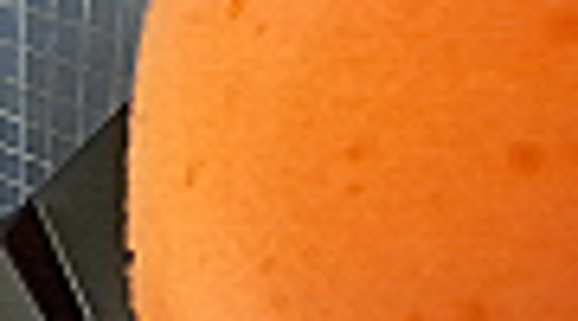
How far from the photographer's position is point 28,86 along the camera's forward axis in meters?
0.766

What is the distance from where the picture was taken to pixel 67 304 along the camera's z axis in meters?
0.477

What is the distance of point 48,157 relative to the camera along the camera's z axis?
0.786 metres

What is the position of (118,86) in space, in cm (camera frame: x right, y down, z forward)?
(-21.3, -9.2, 70.4)

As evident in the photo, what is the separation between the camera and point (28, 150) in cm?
80.0

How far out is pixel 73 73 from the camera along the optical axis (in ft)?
2.393

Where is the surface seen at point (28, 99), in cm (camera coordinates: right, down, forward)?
(-36.1, -8.4, 77.3)

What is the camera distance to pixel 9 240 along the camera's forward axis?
47.1 centimetres

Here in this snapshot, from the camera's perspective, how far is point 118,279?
0.460 metres

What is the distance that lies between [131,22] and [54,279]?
0.331 metres

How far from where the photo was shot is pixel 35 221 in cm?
49.1

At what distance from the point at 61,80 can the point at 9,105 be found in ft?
0.366

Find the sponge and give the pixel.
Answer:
(465, 170)
